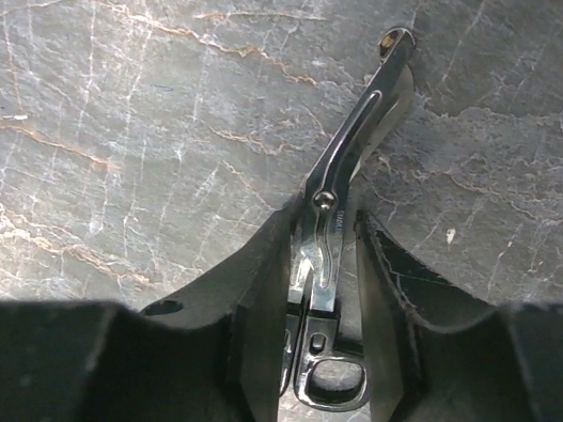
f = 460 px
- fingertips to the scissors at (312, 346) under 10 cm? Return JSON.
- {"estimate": true}
